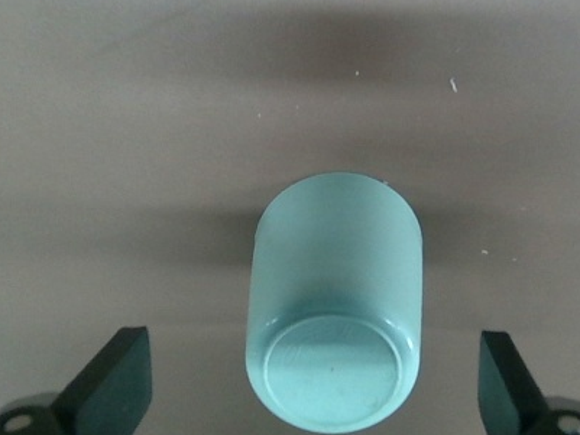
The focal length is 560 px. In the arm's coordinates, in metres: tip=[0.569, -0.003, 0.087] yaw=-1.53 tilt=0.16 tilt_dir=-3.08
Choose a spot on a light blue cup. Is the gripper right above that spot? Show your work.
Light blue cup: at (336, 268)
Where the gripper would land: (321, 342)
Offset right in the image ≈ 0.005 m
Offset up in the image ≈ 0.014 m
Image right, in the arm's axes = (cos(yaw), sin(yaw)) = (cos(-1.53), sin(-1.53)) = (0.041, -0.999)
Image up, in the arm's axes = (-sin(yaw), cos(yaw)) = (0.999, 0.041)
Move = offset right * image right + offset up * image up = 0.005 * (0.041, -0.999) + 0.014 * (0.999, 0.041) = (0.014, -0.004) m
New position = tip + move = (0.569, -0.003) + (0.014, -0.004) = (0.583, -0.007) m
Length of the move = sqrt(0.014^2 + (-0.004)^2) = 0.015 m
Lined up (within 0.02 m)? 0.015 < 0.02, so yes
